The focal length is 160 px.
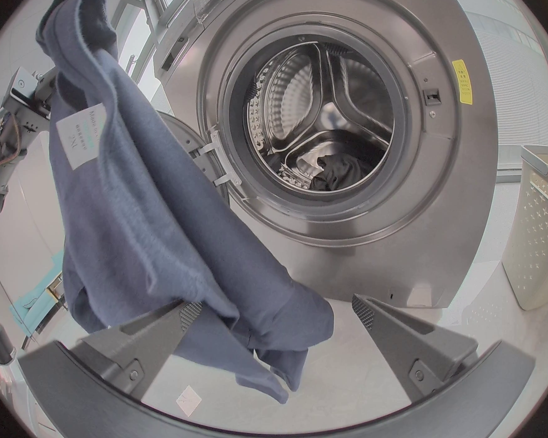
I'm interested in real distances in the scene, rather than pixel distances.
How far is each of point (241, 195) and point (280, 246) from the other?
161 millimetres

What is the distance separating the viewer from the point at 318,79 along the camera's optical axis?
0.37 meters

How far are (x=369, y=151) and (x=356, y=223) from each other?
0.29 metres

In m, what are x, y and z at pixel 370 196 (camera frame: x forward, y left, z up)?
(0.227, -0.149, 0.035)

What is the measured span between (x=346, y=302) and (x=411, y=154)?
16.47 inches

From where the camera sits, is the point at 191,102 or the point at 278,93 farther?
the point at 278,93

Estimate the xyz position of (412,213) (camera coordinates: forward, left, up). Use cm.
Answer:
(20.3, -21.3, 0.8)

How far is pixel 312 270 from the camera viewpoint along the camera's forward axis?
40.3 centimetres

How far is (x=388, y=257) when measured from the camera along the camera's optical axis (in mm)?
265

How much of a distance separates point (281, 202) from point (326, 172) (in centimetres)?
12.3

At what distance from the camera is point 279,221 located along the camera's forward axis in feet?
1.22

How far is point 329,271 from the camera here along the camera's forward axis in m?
0.37

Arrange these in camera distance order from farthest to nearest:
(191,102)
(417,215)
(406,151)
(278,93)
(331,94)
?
(278,93) > (331,94) > (191,102) > (417,215) > (406,151)

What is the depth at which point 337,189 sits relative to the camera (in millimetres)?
338

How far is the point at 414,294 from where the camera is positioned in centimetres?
28.0

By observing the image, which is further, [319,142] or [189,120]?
[319,142]

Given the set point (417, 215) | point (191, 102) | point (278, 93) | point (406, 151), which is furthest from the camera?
point (278, 93)

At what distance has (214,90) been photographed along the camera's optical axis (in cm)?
25.3

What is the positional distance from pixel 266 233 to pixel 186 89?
1.284 ft

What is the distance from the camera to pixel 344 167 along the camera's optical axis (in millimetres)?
337

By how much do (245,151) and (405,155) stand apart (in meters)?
0.30

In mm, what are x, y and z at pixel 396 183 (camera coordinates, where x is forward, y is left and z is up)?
(196, -177, 51)

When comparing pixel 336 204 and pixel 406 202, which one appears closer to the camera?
pixel 406 202
